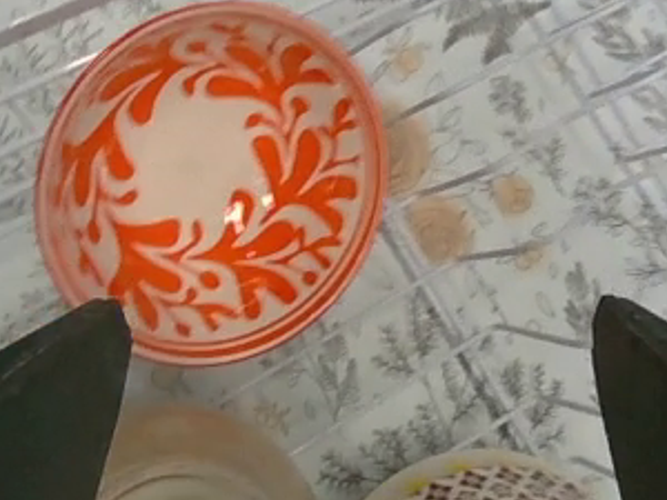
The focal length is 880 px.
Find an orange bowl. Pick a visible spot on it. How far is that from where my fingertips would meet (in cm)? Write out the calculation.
Where the fingertips would meet: at (357, 320), depth ≈ 14.9 cm
Orange bowl: at (214, 163), depth ≈ 30.7 cm
Ahead = object depth - fingertip depth = 30.7 - 14.9 = 15.8 cm
Right of the fingertips ≈ -5.2 cm
Down from the fingertips ≈ -3.5 cm
Straight-line distance = sqrt(ahead^2 + right^2 + down^2) = sqrt(15.8^2 + (-5.2)^2 + (-3.5)^2) = 17.0 cm
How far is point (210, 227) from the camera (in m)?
0.311
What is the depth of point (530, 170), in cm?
37.8
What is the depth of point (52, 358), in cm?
11.6
